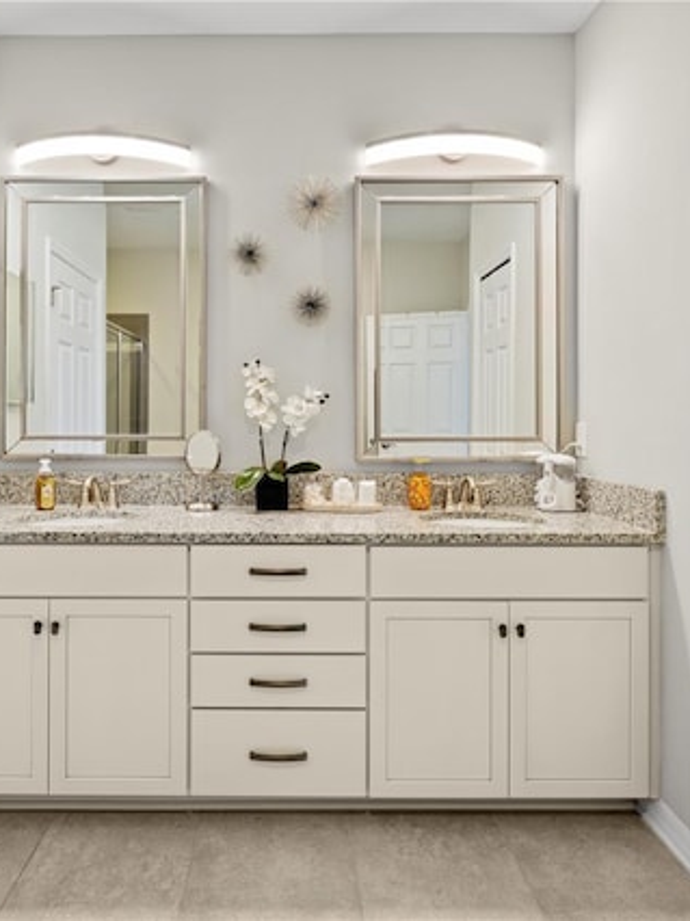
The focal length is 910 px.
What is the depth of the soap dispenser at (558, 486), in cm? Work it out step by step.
Endpoints: (555, 452), (555, 512)
Real span ≈ 19.6 cm
Span in the image = 512 − 452 = 60 px
Distance from the camera = focal length × real span / span in the image = 910 × 19.6 / 60 = 297.3 cm
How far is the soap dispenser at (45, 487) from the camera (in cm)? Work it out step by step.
Endpoints: (45, 457), (45, 511)
Real span ≈ 18.2 cm
Span in the image = 511 − 457 = 54 px
Distance from the camera = focal length × real span / span in the image = 910 × 18.2 / 54 = 306.7 cm
